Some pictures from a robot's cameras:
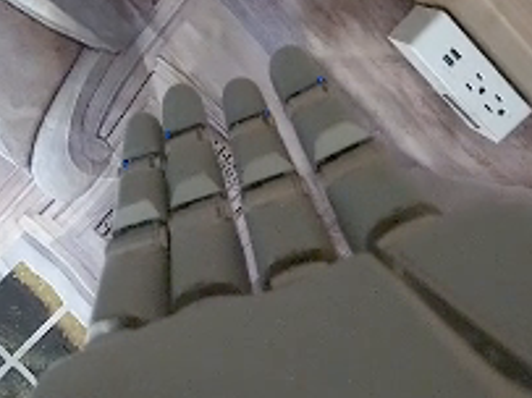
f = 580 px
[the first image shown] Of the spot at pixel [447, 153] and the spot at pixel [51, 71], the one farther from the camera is the spot at pixel [447, 153].
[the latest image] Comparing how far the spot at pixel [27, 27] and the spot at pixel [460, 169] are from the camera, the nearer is the spot at pixel [27, 27].
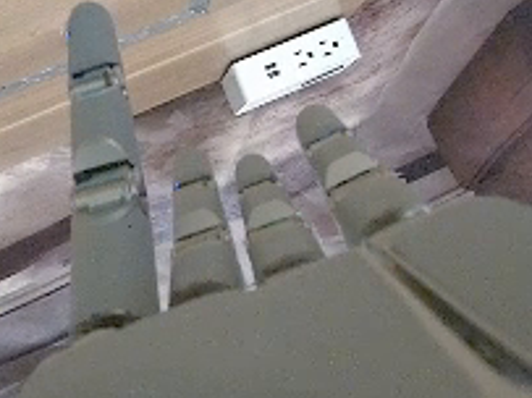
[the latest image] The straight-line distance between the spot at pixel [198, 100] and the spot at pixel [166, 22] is 28 centimeters.
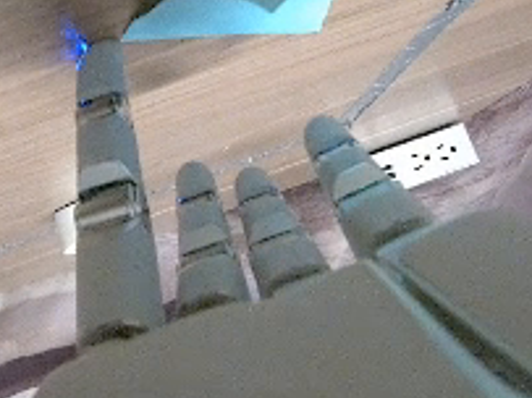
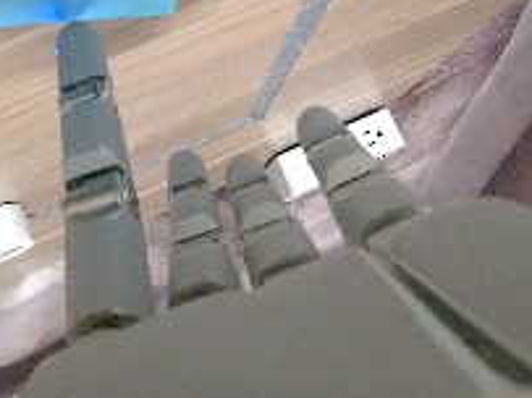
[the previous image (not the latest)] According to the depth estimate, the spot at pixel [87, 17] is 15 centimeters from the camera.
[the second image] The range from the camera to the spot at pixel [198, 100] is 69 centimeters.
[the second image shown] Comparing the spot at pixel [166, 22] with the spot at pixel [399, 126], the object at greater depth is the spot at pixel [399, 126].
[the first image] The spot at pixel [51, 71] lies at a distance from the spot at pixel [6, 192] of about 16 centimeters.
